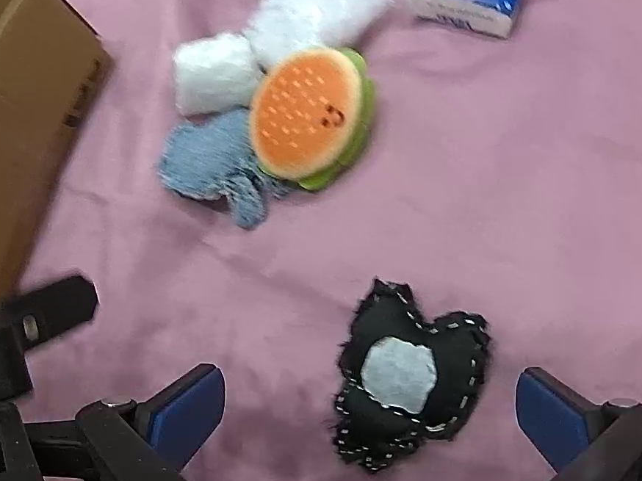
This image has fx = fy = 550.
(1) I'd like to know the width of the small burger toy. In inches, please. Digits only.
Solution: 2.0
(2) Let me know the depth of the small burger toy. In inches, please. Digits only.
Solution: 8.4
